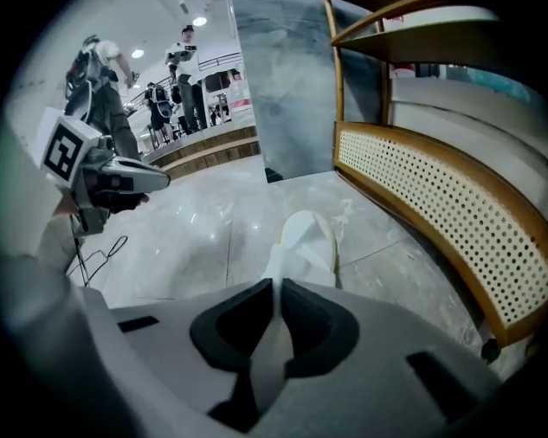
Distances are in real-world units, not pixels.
The spot at pixel (241,182) is how far from the spot at pixel (276,196)? Round it. Write numbers in words. Twenty-two centimetres
The spot at pixel (362,283) is how far from the spot at pixel (216,285)? Round it. Write numbers in words. Twenty-six centimetres
The spot at pixel (386,156) is how far from the spot at pixel (196,288)? Round it. Write numbers in words. Forty-nine centimetres
Range to the spot at pixel (386,156)? Round it. Write numbers in words. Twenty-one centimetres
Could you figure out which of the spot at pixel (276,196) and the spot at pixel (196,288) is farther away? The spot at pixel (276,196)
In this image, which is closer: the spot at pixel (241,182) or the spot at pixel (216,285)? The spot at pixel (216,285)
How far into the scene is the spot at pixel (362,283), counting from the camera? Round it. Write numbers in words. Eighteen centimetres
Give the depth of the spot at pixel (385,167) relative to the camera. Round it. Write numbers in words. Twenty-three centimetres
